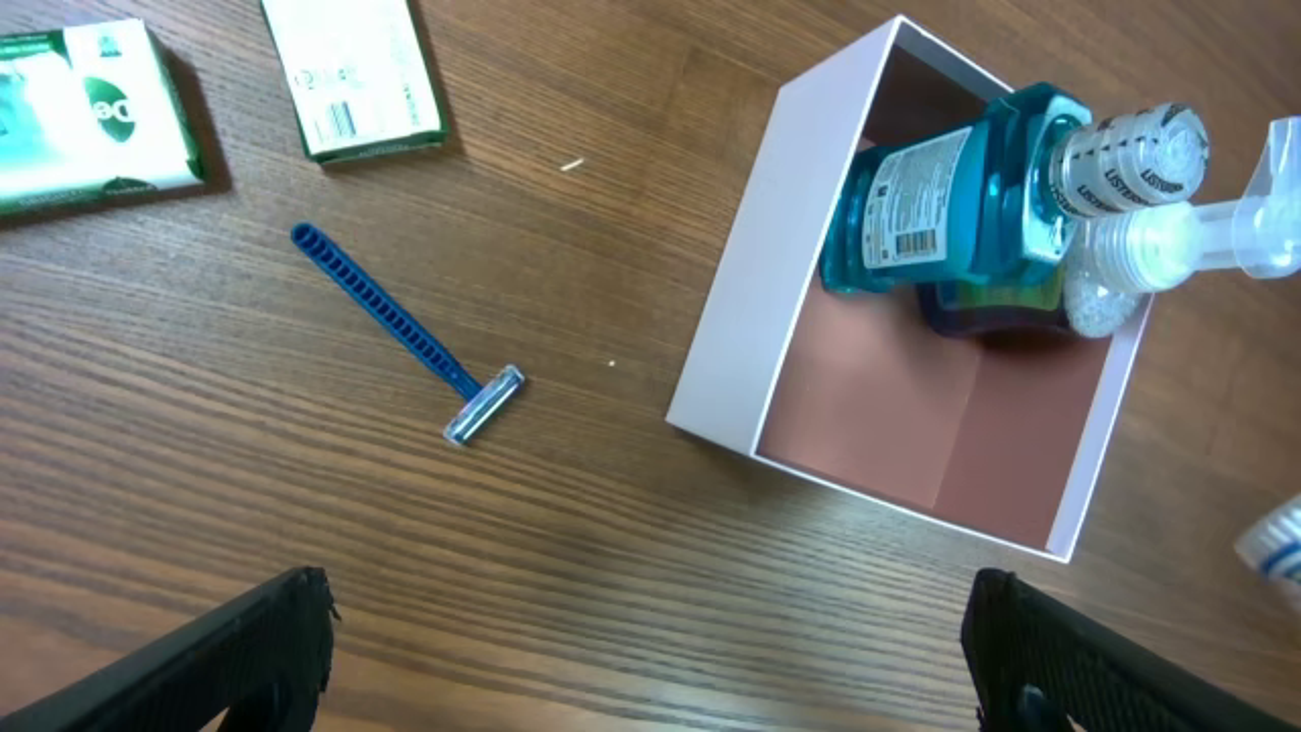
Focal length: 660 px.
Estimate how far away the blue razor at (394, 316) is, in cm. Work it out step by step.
Actual span ≈ 11.4 cm
Endpoints: (303, 225), (492, 414)
Apparent span = sqrt((492 - 303)^2 + (414 - 225)^2) = 267 px
Depth = focal length * actual span / apparent span = 660 * 11.4 / 267 = 28.2 cm
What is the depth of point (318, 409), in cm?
28.7
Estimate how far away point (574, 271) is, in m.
0.32
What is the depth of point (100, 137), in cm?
23.5
